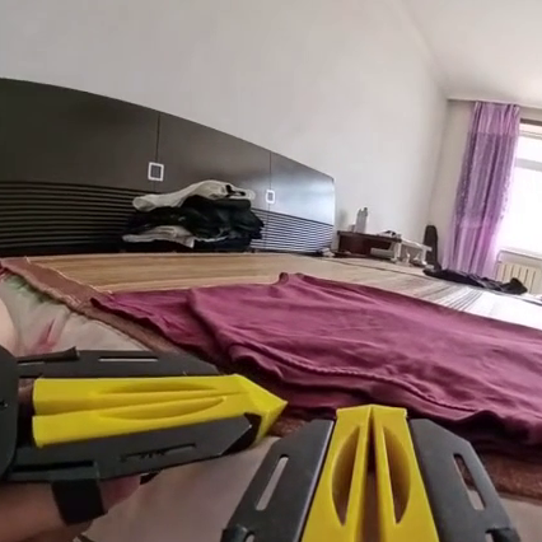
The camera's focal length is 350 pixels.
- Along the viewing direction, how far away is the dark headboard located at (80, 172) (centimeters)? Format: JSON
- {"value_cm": 131.7}
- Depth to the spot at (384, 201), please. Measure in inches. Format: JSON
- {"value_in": 135.9}
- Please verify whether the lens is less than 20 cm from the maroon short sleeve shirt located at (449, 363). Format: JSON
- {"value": false}
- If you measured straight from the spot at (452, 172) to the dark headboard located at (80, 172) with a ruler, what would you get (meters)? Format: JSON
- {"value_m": 4.305}
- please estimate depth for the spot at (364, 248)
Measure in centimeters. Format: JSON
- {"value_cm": 279.7}
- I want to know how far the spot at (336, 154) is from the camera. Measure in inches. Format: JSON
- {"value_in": 107.4}
